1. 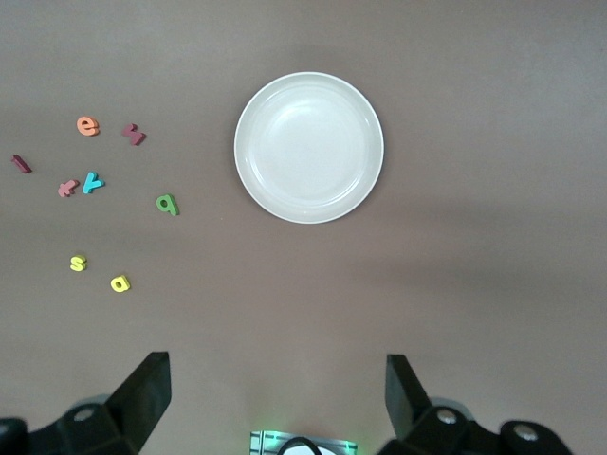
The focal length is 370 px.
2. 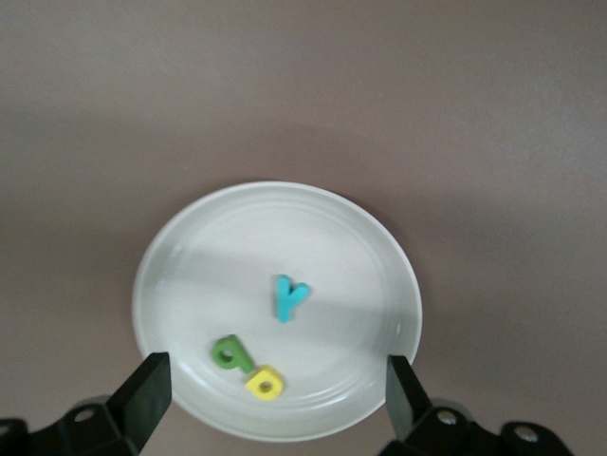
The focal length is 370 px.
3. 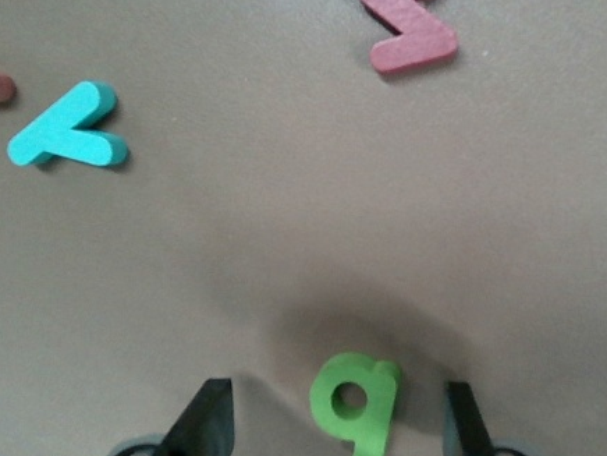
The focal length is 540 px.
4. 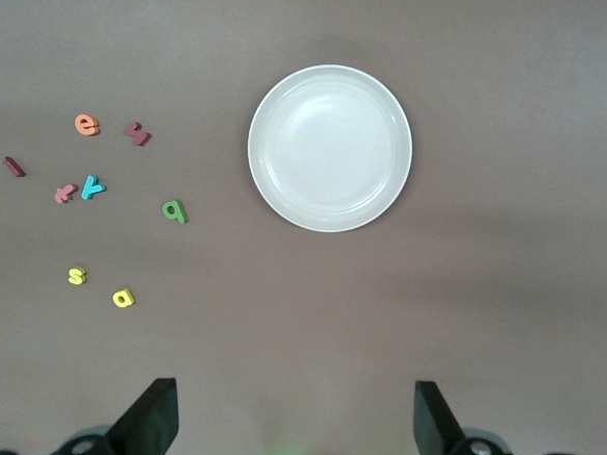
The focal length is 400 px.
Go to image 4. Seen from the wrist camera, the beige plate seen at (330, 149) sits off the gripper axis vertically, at 137 mm up.
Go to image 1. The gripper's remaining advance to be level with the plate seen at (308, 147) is 359 mm.
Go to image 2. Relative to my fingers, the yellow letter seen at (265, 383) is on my left.
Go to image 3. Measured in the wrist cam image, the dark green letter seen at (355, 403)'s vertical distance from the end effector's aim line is 3 mm up.
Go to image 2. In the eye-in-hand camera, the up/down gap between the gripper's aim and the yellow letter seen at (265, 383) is 76 mm down.
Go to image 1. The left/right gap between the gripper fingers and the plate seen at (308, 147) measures 18 mm to the right.
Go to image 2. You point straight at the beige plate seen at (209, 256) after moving 57 mm to the left and 29 mm up.
